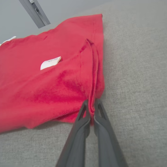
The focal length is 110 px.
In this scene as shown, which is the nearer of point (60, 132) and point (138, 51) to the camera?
point (60, 132)

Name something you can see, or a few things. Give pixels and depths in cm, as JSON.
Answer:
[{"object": "garment", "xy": [34, 88], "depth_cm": 13.8}]

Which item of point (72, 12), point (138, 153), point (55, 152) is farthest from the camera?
point (72, 12)

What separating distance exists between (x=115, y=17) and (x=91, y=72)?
0.509 ft

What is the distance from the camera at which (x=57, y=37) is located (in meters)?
0.223

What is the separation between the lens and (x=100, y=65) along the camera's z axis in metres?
0.127

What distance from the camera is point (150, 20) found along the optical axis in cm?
17.0

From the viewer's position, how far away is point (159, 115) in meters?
0.091

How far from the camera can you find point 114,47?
0.158 m

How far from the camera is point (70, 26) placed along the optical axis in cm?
20.8

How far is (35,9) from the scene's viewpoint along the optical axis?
21.98 inches

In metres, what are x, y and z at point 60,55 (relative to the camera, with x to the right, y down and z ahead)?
(-0.036, -0.042, 0.180)

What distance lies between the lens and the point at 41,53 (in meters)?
0.207

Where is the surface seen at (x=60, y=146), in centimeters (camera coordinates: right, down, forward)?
(-2.2, 5.9, 10.4)

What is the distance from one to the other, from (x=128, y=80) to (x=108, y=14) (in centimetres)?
17.3

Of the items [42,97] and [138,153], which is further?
[42,97]

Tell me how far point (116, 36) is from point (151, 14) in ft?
0.229

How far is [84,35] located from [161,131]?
15.8 centimetres
